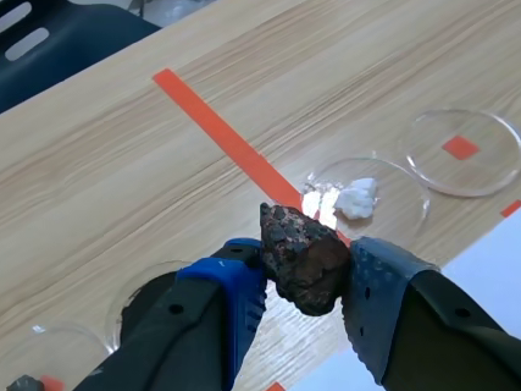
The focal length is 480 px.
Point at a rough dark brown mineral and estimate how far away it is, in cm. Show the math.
Position in the image: (304, 254)
Opposite edges: (261, 238), (344, 286)
Apparent size = sqrt((344 - 261)^2 + (286 - 238)^2) = 96 px
True size ≈ 2.9 cm
Distance = focal length * true size / apparent size = 480 * 2.9 / 96 = 14.5 cm
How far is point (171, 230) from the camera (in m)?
0.370
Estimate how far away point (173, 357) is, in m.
0.090
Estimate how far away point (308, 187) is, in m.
0.375
